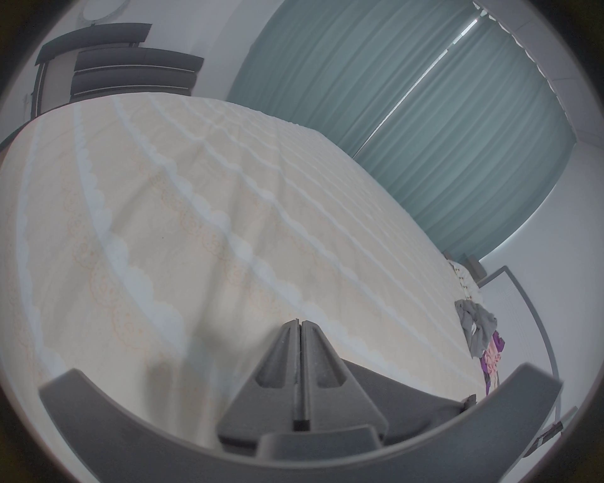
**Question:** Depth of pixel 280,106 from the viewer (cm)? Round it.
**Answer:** 143 cm.

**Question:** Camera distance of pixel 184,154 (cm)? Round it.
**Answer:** 15 cm.

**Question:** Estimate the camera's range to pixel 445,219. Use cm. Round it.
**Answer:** 127 cm.

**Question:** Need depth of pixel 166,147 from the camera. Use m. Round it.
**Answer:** 0.15 m.

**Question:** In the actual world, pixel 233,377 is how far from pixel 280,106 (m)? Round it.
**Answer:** 2.05 m.

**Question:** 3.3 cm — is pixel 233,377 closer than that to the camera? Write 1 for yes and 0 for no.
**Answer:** 0

